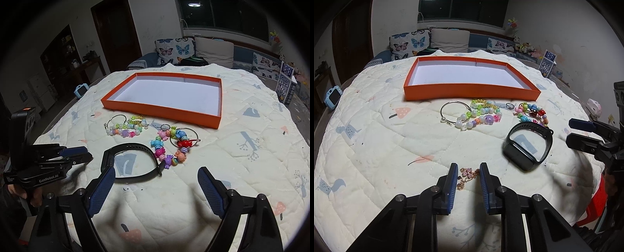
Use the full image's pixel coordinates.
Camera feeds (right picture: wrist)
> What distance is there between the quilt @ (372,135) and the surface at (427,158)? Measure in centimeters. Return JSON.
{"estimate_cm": 10.0}
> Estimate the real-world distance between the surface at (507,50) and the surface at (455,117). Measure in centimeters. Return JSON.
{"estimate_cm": 228.6}
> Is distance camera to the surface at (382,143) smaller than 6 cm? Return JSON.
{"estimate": false}
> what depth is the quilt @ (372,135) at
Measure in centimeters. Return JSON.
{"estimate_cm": 13.5}
